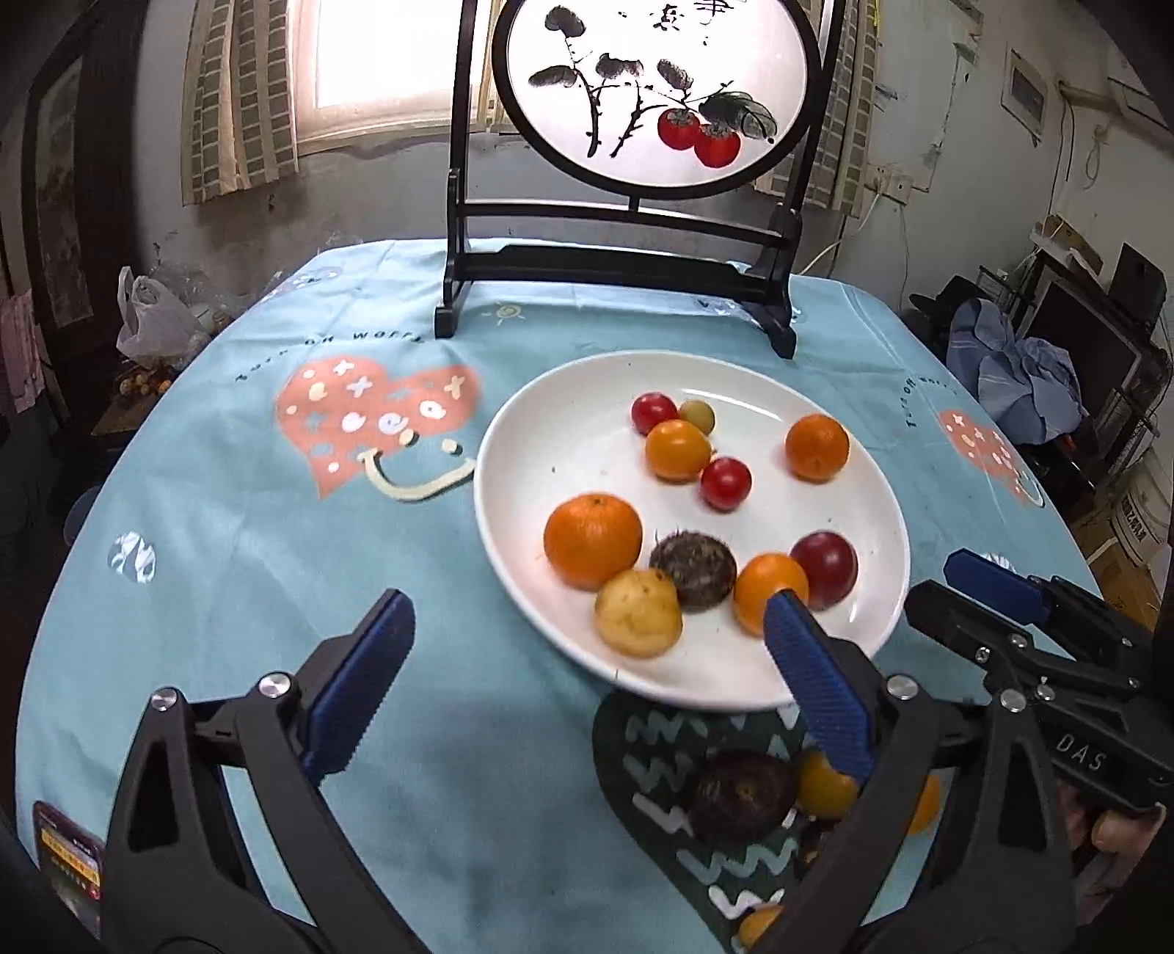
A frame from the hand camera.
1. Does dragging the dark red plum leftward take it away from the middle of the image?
no
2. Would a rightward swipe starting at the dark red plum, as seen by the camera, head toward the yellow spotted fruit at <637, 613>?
no
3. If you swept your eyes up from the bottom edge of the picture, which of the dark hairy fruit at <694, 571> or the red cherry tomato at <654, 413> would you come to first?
the dark hairy fruit
